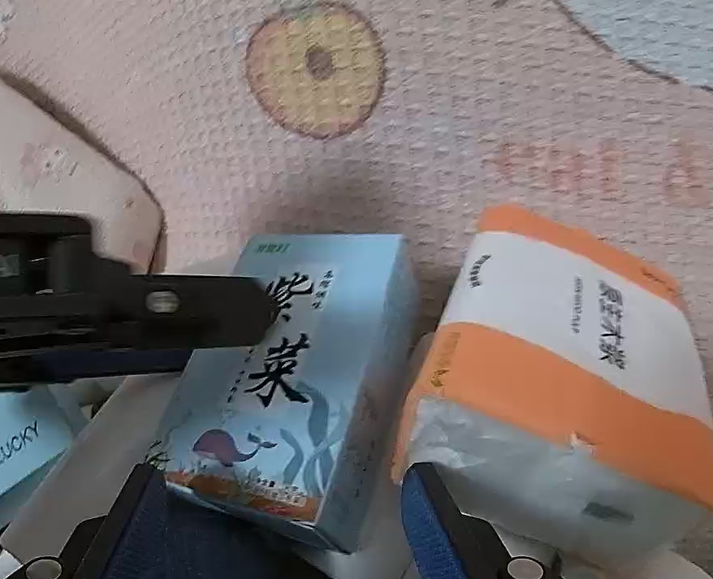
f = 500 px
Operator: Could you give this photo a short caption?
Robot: Gripper near two packaged goods
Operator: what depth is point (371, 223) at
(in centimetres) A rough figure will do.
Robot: Approx. 24 centimeters
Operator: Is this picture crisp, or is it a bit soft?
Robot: It is a bit soft, with some blur and smeared fine detail.
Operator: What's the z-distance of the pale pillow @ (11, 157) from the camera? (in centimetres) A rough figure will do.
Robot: Approx. 25 centimeters
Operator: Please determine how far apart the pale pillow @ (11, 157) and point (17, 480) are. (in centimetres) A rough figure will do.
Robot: Approx. 21 centimeters
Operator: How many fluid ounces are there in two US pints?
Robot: Two US pints make 32 US fluid ounces.
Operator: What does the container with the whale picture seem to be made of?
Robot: It looks like it is made of thin printed cardboard.
